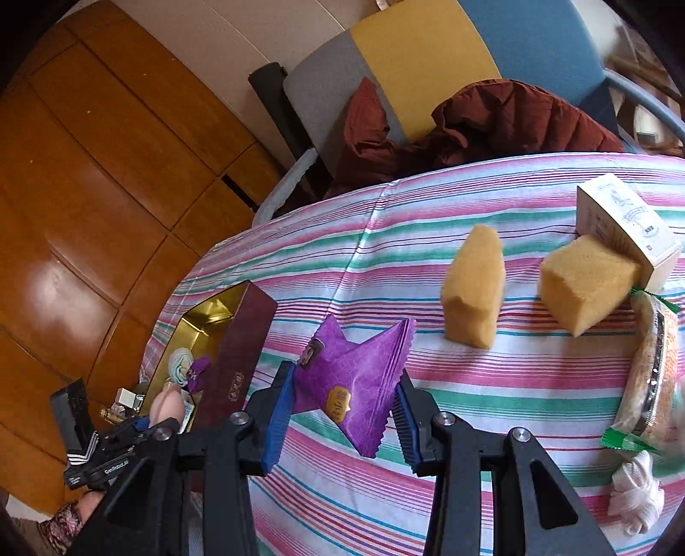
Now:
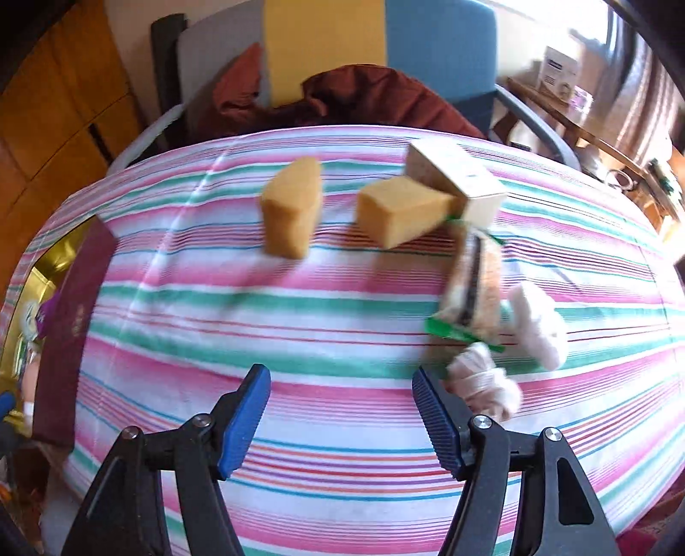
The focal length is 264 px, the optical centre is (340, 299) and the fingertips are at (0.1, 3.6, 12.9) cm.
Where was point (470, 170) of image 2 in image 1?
[646, 222]
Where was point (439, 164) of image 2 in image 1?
[616, 217]
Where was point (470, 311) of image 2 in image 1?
[646, 415]
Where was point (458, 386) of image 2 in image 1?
[615, 499]
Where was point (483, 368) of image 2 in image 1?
[641, 482]
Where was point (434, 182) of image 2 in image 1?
[613, 241]
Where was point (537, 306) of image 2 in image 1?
out of view
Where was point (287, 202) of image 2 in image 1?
[475, 300]
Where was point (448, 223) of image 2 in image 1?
[632, 296]
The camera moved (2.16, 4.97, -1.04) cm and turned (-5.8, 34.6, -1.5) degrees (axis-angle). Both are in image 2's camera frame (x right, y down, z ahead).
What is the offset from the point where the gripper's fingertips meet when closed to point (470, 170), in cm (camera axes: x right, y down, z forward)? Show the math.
Same point in image 1: (646, 222)
Lens distortion: too large to triangulate
Estimated depth ~ 19.4 cm
Right of the camera ~ 11.6 cm
Down from the camera ~ -11.5 cm
Offset = (right, down, depth) - fingertips = (11.6, -11.5, 19.4) - (0.1, 3.6, 12.9) = (11.5, -15.1, 6.5) cm
Between the fingers? no
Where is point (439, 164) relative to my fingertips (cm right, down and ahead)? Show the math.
Same point in image 1: (616, 217)
Lens distortion: too large to triangulate
Estimated depth ~ 19.9 cm
Right of the camera ~ 8.8 cm
Down from the camera ~ -12.0 cm
Offset = (right, down, depth) - fingertips = (8.8, -12.0, 19.9) - (0.1, 3.6, 12.9) = (8.7, -15.6, 7.0) cm
Between the fingers? no
